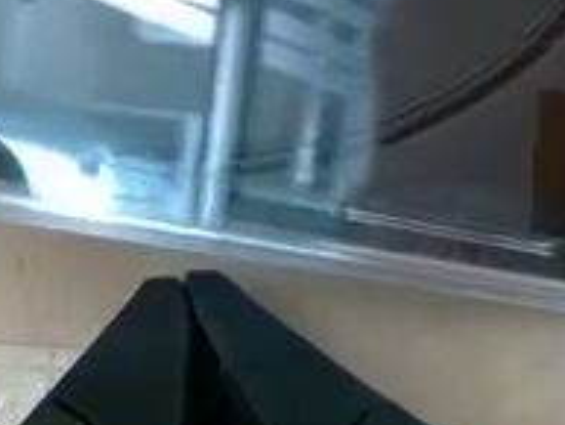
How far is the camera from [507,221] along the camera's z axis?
0.354 feet

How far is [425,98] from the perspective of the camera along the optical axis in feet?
0.37

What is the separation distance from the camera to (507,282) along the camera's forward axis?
106 millimetres

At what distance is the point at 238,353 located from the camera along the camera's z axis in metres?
0.09

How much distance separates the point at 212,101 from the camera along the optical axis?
113mm

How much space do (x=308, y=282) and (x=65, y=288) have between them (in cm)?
2.8

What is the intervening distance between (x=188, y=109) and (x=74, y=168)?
1.5 cm

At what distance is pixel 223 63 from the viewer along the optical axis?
11.4 centimetres

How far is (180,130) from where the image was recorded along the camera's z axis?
113 mm

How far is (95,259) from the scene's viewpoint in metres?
0.11

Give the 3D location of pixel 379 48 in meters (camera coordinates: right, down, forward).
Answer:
(0.011, -0.019, 0.113)

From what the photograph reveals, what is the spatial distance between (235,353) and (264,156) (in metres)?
0.03

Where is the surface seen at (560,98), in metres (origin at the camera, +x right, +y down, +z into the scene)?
(0.030, -0.013, 0.111)

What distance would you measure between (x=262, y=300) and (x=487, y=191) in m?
0.03

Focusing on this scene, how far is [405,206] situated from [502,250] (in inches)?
0.43

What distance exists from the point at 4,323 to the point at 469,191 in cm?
5.6

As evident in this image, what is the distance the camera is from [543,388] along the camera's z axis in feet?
0.35

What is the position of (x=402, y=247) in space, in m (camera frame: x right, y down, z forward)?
(0.012, 0.004, 0.108)
